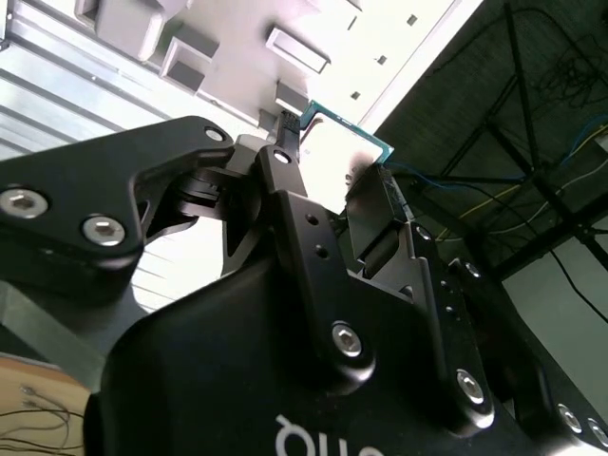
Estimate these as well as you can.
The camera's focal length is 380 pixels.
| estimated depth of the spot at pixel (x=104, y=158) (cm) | 8.0 |
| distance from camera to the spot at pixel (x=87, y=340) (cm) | 6.1 |
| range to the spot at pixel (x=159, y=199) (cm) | 9.4 |
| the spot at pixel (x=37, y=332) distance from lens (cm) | 6.4 |
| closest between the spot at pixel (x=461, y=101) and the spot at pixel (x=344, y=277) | spot at pixel (x=344, y=277) |
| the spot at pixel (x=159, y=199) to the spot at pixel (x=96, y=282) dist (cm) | 3.5 |
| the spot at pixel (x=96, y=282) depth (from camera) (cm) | 6.3 |
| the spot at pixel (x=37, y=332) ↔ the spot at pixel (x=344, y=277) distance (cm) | 5.8 |
